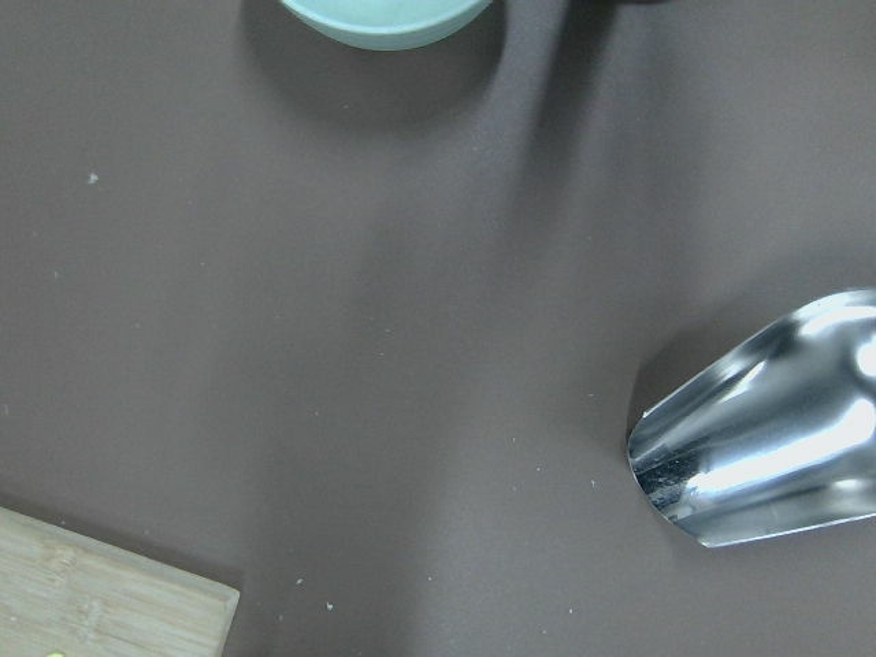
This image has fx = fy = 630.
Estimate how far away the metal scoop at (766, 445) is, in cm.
28.5
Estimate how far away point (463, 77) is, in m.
0.316
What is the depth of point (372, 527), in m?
0.311
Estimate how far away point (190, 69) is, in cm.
32.2
